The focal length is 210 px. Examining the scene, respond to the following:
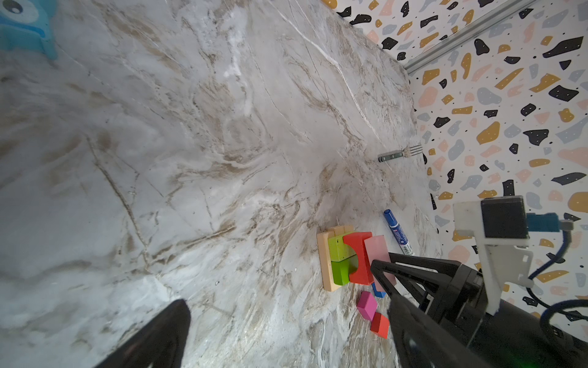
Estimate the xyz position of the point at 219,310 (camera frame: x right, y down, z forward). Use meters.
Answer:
(-0.070, 0.108, 0.204)

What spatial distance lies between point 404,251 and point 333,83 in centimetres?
36.8

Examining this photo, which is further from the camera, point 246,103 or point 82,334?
point 246,103

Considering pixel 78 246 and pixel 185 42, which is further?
pixel 185 42

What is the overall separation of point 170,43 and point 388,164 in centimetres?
45.9

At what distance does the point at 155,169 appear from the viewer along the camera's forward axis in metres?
0.187

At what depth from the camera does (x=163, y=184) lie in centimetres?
18.9

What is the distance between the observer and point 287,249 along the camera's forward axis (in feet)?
0.875

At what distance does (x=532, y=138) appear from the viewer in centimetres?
54.3

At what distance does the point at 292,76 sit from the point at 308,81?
3.7 centimetres

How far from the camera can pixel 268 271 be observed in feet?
0.803

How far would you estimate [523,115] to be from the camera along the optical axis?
551 mm

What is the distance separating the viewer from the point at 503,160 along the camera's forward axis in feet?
1.917

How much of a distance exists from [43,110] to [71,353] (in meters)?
0.159

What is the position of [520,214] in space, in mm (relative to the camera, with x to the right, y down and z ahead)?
(180, 15, 163)

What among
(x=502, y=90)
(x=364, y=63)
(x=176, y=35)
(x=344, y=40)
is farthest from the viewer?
(x=502, y=90)

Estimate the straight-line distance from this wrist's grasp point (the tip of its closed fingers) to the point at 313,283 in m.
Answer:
0.207

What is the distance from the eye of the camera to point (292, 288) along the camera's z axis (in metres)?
0.264

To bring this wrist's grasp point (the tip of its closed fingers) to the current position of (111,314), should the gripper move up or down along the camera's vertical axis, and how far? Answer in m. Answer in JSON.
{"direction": "down", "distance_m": 0.034}

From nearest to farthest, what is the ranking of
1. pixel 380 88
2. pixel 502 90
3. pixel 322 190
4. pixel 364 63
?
pixel 322 190, pixel 364 63, pixel 380 88, pixel 502 90

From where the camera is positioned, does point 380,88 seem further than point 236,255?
Yes

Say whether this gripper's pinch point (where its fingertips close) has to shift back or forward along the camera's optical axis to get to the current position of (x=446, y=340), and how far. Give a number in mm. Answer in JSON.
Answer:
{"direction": "back", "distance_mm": 28}

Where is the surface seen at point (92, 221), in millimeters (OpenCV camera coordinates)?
(-149, 19, 156)

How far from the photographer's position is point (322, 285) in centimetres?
29.8

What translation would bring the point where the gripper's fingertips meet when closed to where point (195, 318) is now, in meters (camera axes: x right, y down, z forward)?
(-0.087, 0.056, 0.096)

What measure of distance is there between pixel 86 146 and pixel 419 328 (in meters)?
0.234

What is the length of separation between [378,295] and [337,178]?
209 mm
